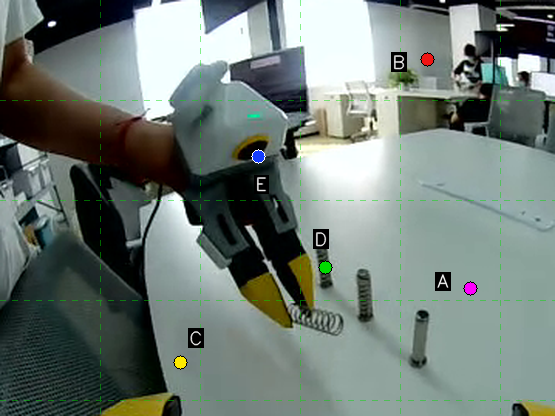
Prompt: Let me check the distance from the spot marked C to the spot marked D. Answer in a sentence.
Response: A string stretched from the spot marked C to the spot marked D would measure 19.6cm.

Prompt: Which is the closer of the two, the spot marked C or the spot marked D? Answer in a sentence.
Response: Of the spot marked C and the spot marked D, the camera is closer to the spot marked C.

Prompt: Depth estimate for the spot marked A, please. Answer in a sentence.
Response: From where the picture was taken, the spot marked A is about 32.2cm away.

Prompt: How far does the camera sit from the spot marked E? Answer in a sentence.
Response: Along the camera's viewing axis, the spot marked E is 24.7cm out.

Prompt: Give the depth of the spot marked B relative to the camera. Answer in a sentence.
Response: In camera coordinates, the spot marked B has a depth of 515.4cm.

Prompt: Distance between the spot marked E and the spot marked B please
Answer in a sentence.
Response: The Euclidean distance from the spot marked E to the spot marked B measures 621.7cm.

